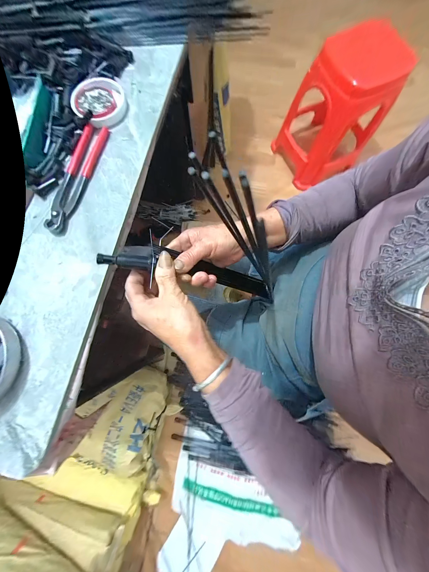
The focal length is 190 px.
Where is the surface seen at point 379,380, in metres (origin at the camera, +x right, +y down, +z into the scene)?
(0.141, 0.081, 0.162)

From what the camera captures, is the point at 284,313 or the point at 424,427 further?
the point at 284,313

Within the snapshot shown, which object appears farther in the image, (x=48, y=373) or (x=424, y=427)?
(x=48, y=373)

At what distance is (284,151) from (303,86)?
263mm

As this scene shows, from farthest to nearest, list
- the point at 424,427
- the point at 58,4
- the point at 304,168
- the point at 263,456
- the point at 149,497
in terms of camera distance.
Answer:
the point at 304,168 → the point at 149,497 → the point at 58,4 → the point at 263,456 → the point at 424,427

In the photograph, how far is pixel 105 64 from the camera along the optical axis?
13.66 inches

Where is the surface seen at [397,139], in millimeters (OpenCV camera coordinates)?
(1648, -1312, 1706)

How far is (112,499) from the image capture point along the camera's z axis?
79.1 centimetres

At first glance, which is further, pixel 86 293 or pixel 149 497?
pixel 149 497

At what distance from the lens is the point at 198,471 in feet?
3.02

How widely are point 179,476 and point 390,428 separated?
1.13 m

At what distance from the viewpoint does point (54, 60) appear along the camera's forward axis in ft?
1.17

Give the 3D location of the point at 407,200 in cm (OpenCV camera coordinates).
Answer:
(17.4, -7.7, 17.1)

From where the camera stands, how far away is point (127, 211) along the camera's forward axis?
0.31 m

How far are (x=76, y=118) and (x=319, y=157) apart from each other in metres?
1.20

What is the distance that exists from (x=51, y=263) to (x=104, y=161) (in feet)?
0.63

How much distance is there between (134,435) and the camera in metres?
0.73

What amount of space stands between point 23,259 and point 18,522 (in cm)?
95.5

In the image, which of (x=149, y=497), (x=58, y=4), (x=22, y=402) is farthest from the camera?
(x=149, y=497)

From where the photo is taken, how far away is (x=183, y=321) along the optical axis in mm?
205

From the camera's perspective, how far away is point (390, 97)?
83.9cm

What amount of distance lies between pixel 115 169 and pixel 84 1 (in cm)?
37.3

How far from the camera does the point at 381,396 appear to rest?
15.7cm
